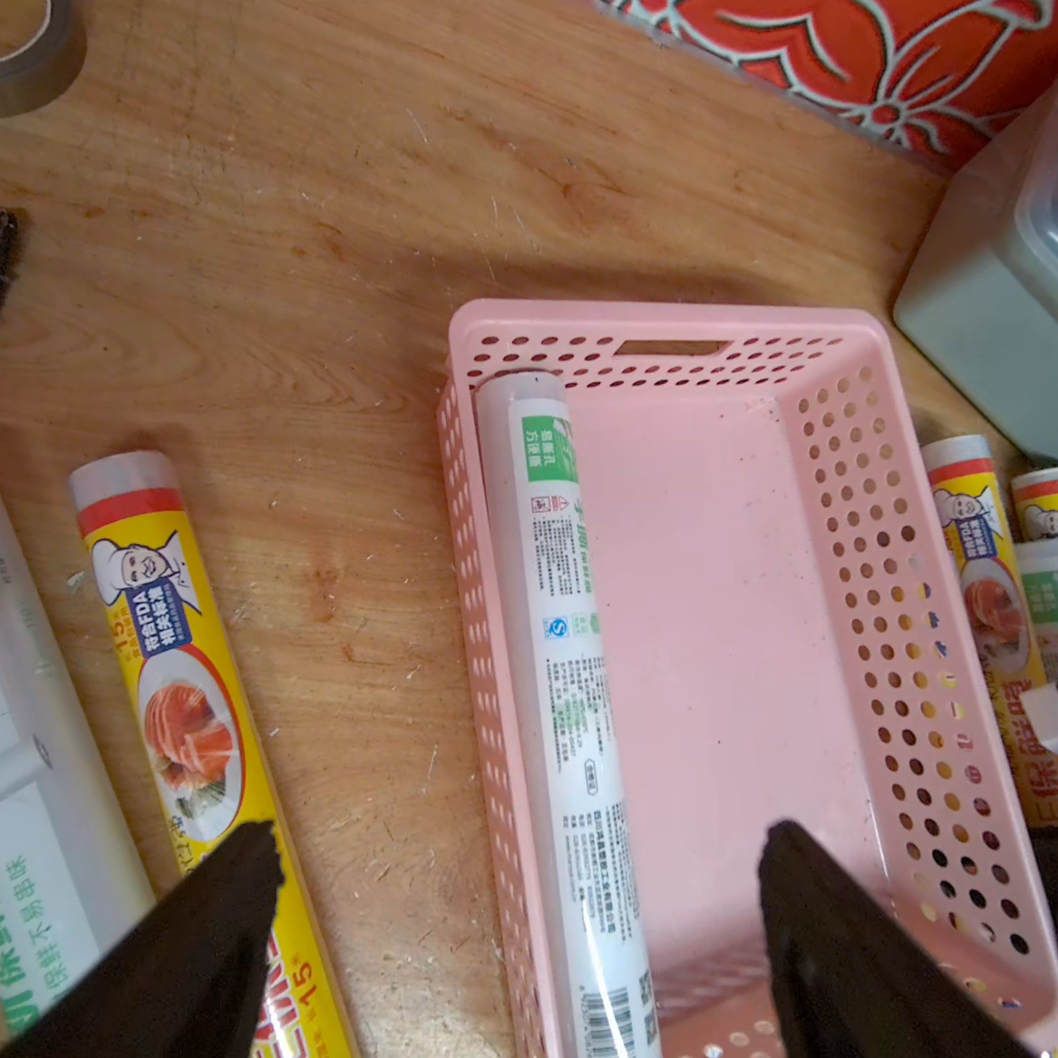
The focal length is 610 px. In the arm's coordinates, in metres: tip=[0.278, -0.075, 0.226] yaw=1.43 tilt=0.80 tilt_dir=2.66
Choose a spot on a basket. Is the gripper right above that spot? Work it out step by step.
Basket: pixel (666, 322)
Where the gripper would land: (363, 743)
Gap right in the picture ≈ 0.124 m
Gap up in the picture ≈ 0.182 m
Picture right, in the arm's axes = (cos(yaw), sin(yaw)) = (cos(1.43), sin(1.43)) = (0.140, 0.990)
Picture up, in the arm's axes = (-sin(yaw), cos(yaw)) = (-0.990, 0.140)
Move = gap right × picture right + gap up × picture up = 0.124 × (0.140, 0.990) + 0.182 × (-0.990, 0.140) = (-0.163, 0.148) m
Target = tip + move = (0.278, -0.075) + (-0.163, 0.148) = (0.115, 0.073) m
Length of the move = √((-0.163)² + 0.148²) = 0.220 m
Lined up (within 0.02 m)? 0.220 ≥ 0.02, so no
